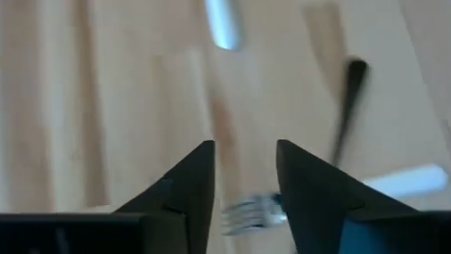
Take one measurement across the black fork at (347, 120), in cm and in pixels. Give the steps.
Physical size ≈ 8.6 cm
Edges: (340, 160), (359, 58)
Size in the image = √((359 − 340)² + (160 − 58)²) = 104 px
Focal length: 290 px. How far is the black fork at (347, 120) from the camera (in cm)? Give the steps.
Distance = focal length × physical size ÷ size in the image = 290 × 8.6 ÷ 104 = 24.0 cm
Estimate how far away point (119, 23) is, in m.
0.252
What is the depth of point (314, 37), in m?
0.244
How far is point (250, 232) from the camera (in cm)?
21.5
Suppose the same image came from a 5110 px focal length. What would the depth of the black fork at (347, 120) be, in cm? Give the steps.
Distance = focal length × physical size ÷ size in the image = 5110 × 8.6 ÷ 104 = 422.6 cm
